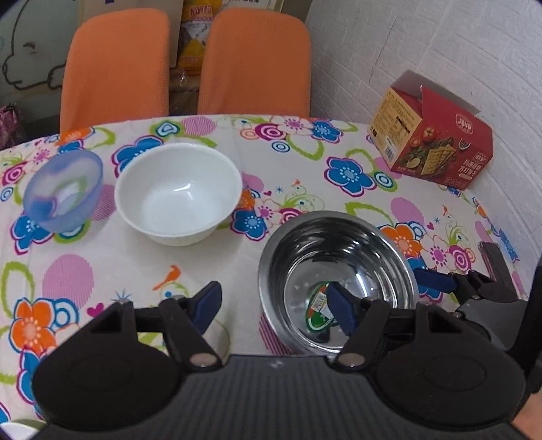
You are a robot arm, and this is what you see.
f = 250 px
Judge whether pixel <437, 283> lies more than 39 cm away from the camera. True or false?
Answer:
False
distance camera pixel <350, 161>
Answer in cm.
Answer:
37.4 cm
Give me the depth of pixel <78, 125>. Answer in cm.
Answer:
54.9 cm
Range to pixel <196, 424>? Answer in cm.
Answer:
3.7 cm
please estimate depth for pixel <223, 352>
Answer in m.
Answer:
0.175 m
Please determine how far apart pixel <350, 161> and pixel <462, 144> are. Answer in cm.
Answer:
21.6 cm
